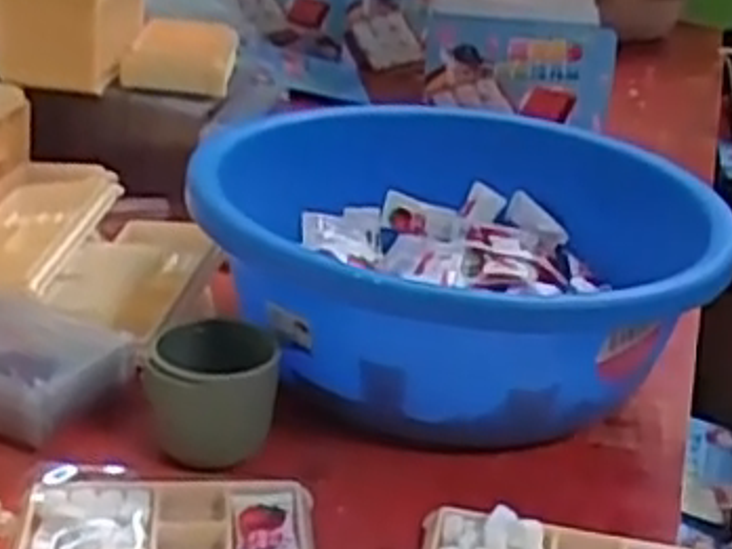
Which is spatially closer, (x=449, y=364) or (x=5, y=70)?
(x=449, y=364)

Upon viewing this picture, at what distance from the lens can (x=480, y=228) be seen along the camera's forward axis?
84.0 centimetres

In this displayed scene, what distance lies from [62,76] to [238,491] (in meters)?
0.455

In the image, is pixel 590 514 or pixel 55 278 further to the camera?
pixel 55 278

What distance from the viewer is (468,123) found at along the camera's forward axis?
0.843 metres

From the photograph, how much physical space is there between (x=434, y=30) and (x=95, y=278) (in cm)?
55.1

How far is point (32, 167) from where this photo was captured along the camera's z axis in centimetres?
89.4

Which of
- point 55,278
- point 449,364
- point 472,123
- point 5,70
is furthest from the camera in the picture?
point 5,70

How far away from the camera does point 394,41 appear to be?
133.0 centimetres

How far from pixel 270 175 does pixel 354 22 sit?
587mm

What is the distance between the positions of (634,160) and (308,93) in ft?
1.688

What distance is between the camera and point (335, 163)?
0.816 metres

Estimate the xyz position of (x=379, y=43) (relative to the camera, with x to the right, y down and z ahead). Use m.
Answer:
(0.016, -0.261, 1.335)

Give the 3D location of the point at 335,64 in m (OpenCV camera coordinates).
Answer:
(-0.034, -0.240, 1.354)

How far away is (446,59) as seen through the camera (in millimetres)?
1073

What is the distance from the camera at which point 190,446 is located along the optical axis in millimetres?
624

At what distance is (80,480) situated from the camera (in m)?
0.583

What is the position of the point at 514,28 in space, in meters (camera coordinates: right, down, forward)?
(0.135, -0.224, 1.068)

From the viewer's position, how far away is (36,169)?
2.932ft

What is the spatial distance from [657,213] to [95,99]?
44.0cm

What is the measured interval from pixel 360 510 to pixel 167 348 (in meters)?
0.127

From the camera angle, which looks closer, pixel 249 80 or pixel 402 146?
pixel 402 146

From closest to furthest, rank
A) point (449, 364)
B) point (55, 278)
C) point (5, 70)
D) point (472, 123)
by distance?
point (449, 364) < point (55, 278) < point (472, 123) < point (5, 70)
